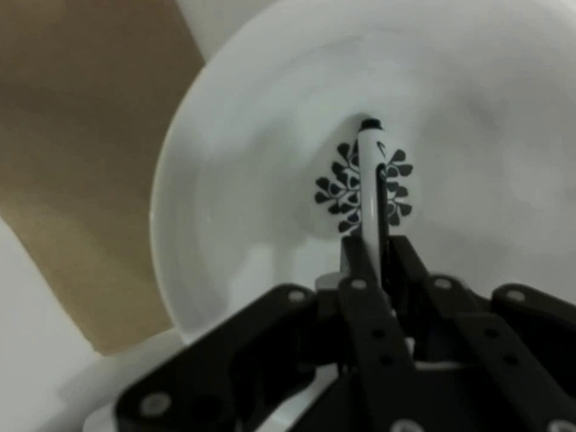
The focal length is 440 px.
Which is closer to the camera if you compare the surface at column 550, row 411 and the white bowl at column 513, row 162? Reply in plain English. From the camera's viewpoint, the closer of the surface at column 550, row 411 and the white bowl at column 513, row 162 is the surface at column 550, row 411.
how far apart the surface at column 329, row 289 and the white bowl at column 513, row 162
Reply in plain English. The Euclidean distance from the surface at column 329, row 289 to the white bowl at column 513, row 162 measures 83 mm.
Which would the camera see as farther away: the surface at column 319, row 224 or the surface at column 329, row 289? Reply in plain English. In terms of distance to the camera, between the surface at column 319, row 224 and the surface at column 329, row 289 the larger belongs to the surface at column 319, row 224.
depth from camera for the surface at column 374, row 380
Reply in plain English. The distance between the camera and the surface at column 374, row 380 comes out to 81 mm.
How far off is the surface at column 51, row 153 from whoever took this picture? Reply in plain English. The range from the camera to the surface at column 51, row 153 is 170 mm.
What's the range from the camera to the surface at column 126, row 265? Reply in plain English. The distance from the camera to the surface at column 126, row 265 is 185 mm.
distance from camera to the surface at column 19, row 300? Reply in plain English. Relative to the camera, the surface at column 19, row 300 sits at a depth of 191 mm.
